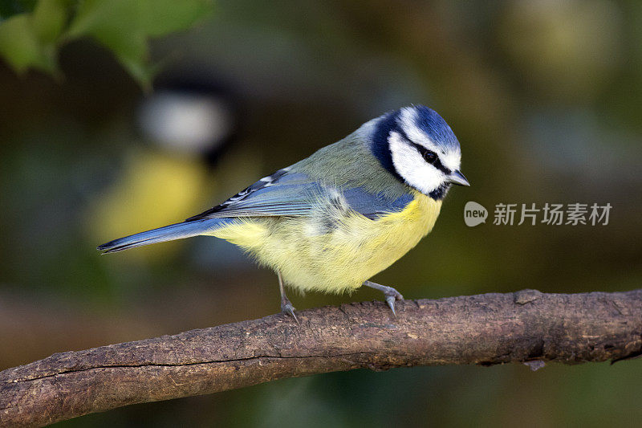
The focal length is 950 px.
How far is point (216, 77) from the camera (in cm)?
40.2
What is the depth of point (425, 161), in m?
0.286
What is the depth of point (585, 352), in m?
0.277
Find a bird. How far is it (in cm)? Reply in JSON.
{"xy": [339, 208], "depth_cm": 27.9}
